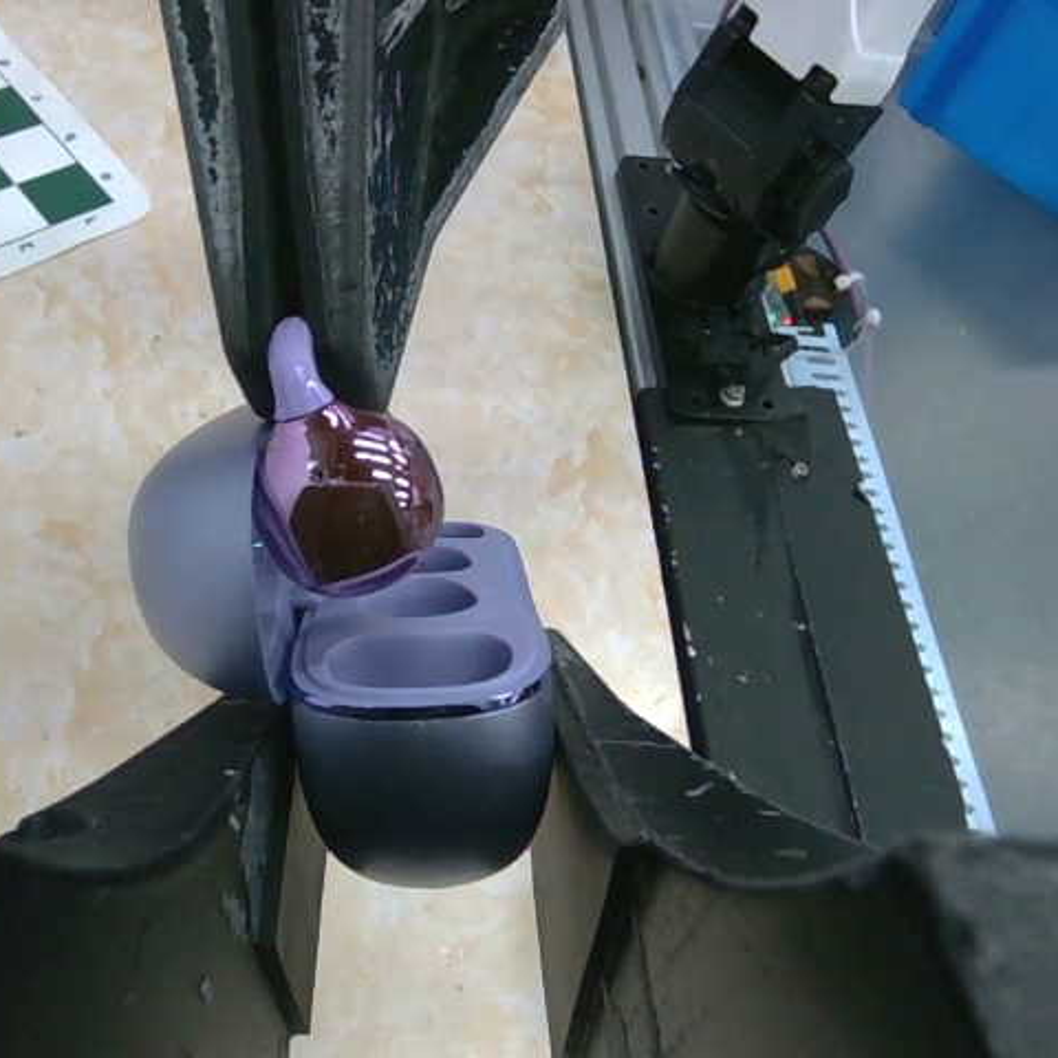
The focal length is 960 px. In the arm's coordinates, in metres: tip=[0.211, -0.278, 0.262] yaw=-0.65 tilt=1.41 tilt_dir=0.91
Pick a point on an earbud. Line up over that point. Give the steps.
Earbud: pixel (351, 497)
Going straight down, the gripper lands at: (425, 652)
Offset right in the picture ≈ -0.014 m
Offset up in the picture ≈ -0.011 m (as if seen from straight overhead; perspective puts the point's pixel above the landing spot)
Picture right, in the arm's axes = (cos(yaw), sin(yaw)) = (cos(-0.65), sin(-0.65)) = (0.796, -0.605)
Picture up, in the arm's axes = (-sin(yaw), cos(yaw)) = (0.605, 0.796)
Move = offset right × picture right + offset up × picture up = -0.014 × (0.796, -0.605) + (-0.011) × (0.605, 0.796) = (-0.018, 0.000) m
Target = tip + move = (0.211, -0.278) + (-0.018, 0.000) = (0.193, -0.278) m
Distance to move = √((-0.018)² + 0.000²) = 0.018 m
Already lined up (within 0.02 m)? 0.018 < 0.02, so yes
